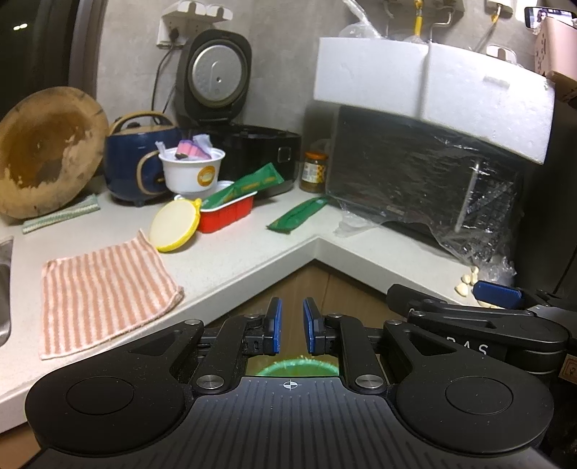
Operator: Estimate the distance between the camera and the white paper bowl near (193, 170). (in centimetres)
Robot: It's about 50.0 centimeters away.
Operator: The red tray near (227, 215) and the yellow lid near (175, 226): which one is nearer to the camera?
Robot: Pretty sure it's the yellow lid.
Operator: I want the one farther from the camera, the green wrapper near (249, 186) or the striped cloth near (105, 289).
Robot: The farther one is the green wrapper.
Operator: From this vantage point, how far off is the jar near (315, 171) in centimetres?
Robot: Roughly 76.3 centimeters.
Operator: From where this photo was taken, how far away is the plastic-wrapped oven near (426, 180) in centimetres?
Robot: It's about 50.7 centimeters away.
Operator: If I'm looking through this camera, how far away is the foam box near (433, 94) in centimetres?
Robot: The depth is 40.2 centimeters.
